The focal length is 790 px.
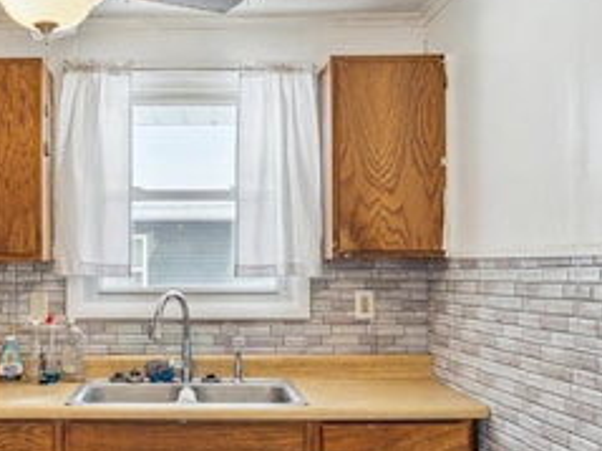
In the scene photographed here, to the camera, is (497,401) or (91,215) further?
(91,215)

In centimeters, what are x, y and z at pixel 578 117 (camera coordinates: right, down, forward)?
(66, -26, 206)

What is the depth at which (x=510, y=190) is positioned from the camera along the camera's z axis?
8.08 ft

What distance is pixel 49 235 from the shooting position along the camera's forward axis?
2.98 meters

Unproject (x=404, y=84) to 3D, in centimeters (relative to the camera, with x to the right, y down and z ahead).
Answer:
(36, -51, 300)

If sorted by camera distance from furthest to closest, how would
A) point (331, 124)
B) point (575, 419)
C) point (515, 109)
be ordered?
point (331, 124) > point (515, 109) > point (575, 419)

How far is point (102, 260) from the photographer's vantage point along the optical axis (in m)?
3.03

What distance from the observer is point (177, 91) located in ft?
10.5

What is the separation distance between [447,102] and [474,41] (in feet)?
0.95

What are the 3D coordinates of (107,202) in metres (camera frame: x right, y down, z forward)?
(-0.78, -0.09, 3.05)

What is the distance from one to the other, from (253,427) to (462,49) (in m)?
1.48

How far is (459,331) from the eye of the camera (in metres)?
2.92

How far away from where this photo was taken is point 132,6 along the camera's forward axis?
117 inches

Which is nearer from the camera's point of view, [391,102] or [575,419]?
[575,419]

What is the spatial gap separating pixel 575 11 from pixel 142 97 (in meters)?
1.72

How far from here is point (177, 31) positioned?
3179 mm

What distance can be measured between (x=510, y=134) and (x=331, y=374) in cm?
122

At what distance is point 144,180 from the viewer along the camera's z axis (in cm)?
320

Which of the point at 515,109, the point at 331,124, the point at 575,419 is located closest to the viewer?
the point at 575,419

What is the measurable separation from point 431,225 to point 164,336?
3.68ft

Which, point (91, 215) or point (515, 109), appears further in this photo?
point (91, 215)

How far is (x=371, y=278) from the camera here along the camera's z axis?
10.6 feet

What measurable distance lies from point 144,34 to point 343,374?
1584 millimetres
